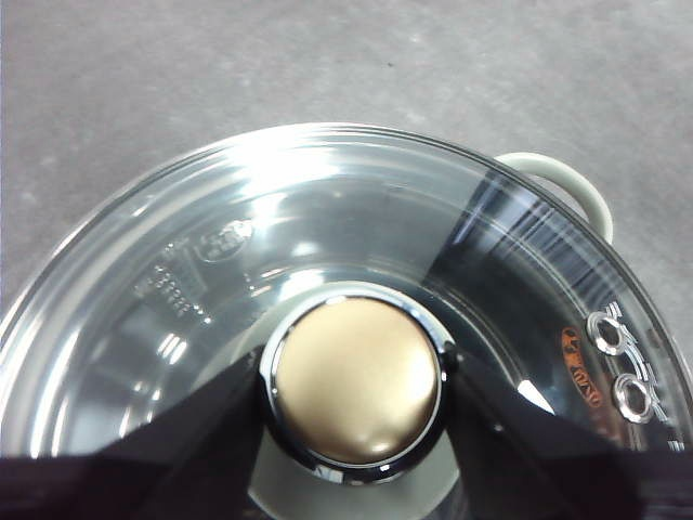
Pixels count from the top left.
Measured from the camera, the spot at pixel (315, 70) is 42.1 centimetres away.
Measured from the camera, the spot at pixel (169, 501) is 7.9 centimetres away.
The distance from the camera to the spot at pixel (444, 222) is 19.1 centimetres.
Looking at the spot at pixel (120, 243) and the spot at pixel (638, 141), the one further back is the spot at pixel (638, 141).
